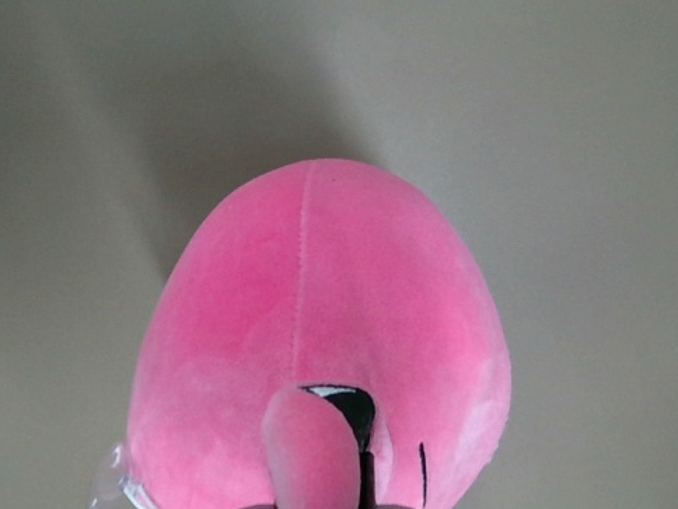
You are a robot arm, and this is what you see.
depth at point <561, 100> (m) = 0.369
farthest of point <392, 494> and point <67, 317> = point <67, 317>
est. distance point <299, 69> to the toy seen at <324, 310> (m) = 0.234
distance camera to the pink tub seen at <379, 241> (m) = not in the image
